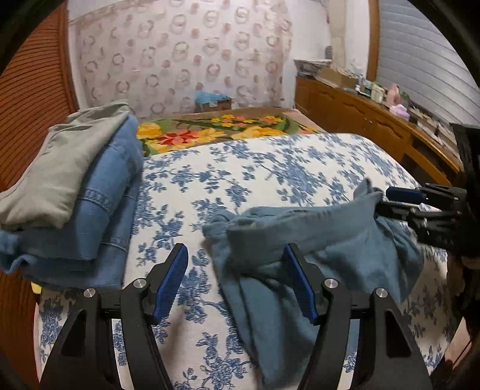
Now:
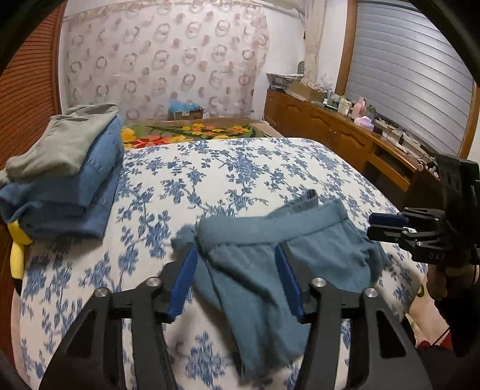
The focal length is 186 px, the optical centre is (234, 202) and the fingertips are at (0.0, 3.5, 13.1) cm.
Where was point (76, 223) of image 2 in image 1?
[83, 279]
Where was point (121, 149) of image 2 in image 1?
[137, 160]
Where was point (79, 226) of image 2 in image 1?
[87, 282]
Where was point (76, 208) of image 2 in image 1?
[79, 262]
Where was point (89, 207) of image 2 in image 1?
[99, 253]
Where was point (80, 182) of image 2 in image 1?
[77, 228]
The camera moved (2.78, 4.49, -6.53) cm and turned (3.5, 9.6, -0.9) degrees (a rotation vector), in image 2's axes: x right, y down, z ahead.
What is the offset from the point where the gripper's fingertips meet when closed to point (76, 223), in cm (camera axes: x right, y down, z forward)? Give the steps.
Same point in image 1: (83, 279)
Lens distortion: too large to triangulate
Depth by eye ≈ 14.8 cm
Right of the camera ≈ -17.3 cm
Down from the camera ≈ 2.3 cm
From the fingertips = (right, down, depth) − fingertips = (-17.3, 2.3, 14.8) − (0.0, 3.5, 13.1) = (-17.3, -1.2, 1.7) cm
Between the fingers? no
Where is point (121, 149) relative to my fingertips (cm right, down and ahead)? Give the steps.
Same point in image 1: (137, 160)
Lens distortion: too large to triangulate
Depth by eye ≈ 25.7 cm
Right of the camera ≈ -18.7 cm
Down from the camera ≈ -8.8 cm
From the fingertips = (right, down, depth) − fingertips = (-18.7, -8.8, 25.7) − (0.0, 3.5, 13.1) = (-18.7, -12.3, 12.6) cm
Between the fingers? no
